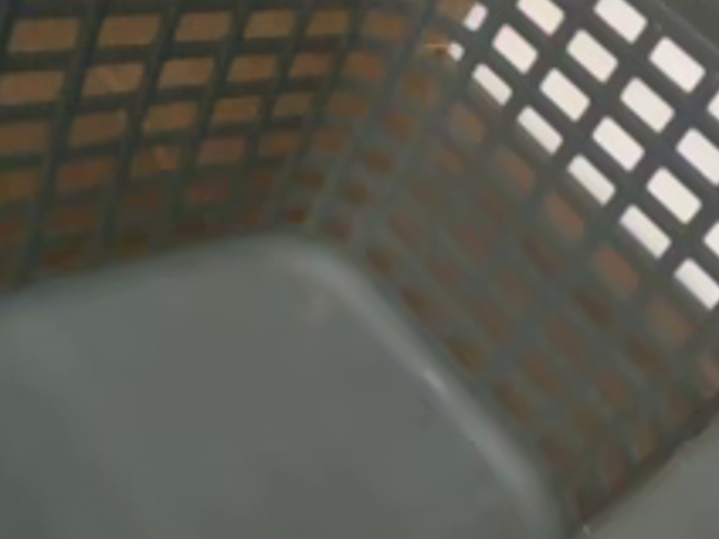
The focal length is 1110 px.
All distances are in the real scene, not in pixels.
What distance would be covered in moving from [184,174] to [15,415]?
12.7cm

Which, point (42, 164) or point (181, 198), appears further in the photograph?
point (181, 198)

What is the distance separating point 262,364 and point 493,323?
114mm

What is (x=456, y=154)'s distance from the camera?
54.4 cm

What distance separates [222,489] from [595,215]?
201 millimetres

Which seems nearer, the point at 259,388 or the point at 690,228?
the point at 690,228

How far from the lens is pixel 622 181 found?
1.574 feet

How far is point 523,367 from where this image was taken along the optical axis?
1.767 ft

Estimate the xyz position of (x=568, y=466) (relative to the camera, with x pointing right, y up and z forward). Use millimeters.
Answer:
(101, -93, 527)

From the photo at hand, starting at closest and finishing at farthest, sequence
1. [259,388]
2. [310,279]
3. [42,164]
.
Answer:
1. [42,164]
2. [259,388]
3. [310,279]

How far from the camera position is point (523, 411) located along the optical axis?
54.2cm

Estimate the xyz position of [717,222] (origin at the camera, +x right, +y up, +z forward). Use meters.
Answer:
(0.153, 0.020, 0.458)

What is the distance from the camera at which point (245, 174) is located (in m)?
0.545

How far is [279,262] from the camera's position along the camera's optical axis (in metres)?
0.588

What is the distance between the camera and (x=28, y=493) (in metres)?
0.440

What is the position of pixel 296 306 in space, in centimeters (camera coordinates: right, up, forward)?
(-3.0, -1.8, 57.6)

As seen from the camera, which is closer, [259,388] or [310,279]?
[259,388]

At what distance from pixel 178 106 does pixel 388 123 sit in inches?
4.78

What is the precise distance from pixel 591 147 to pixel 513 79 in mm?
52

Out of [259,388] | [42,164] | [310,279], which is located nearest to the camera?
[42,164]

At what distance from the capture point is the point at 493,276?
0.542 m

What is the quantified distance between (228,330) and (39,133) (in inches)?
5.94

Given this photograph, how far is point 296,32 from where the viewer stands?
0.490 metres
